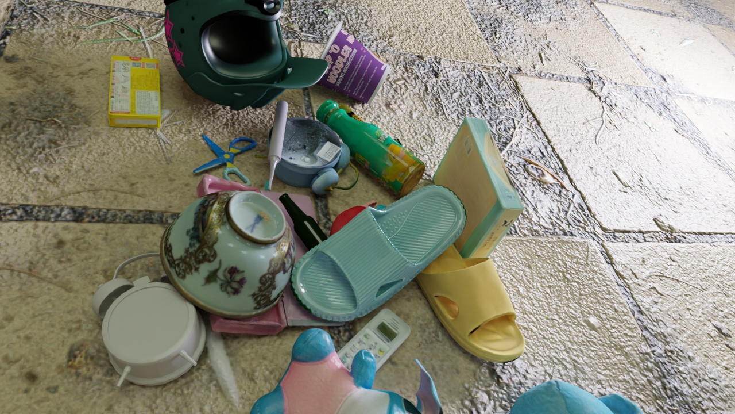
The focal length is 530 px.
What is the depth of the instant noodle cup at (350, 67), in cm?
100.1
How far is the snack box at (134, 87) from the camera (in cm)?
85.8
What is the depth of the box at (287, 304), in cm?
71.5
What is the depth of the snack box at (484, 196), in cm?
83.1
